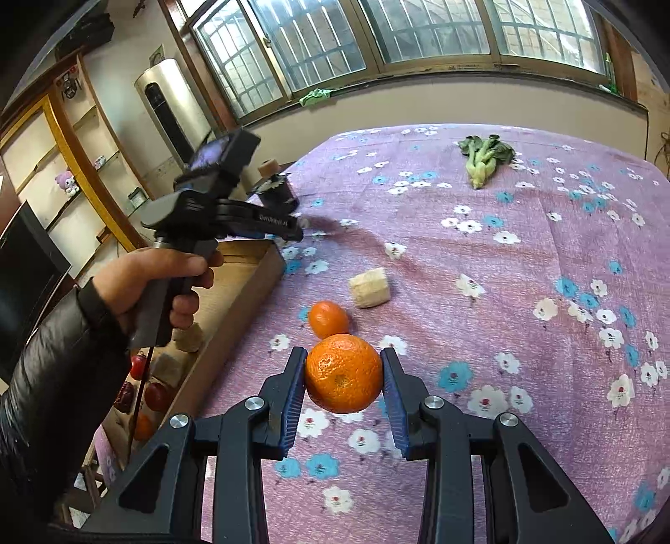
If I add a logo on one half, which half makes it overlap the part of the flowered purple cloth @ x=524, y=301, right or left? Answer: right
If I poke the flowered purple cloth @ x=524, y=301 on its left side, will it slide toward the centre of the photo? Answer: no
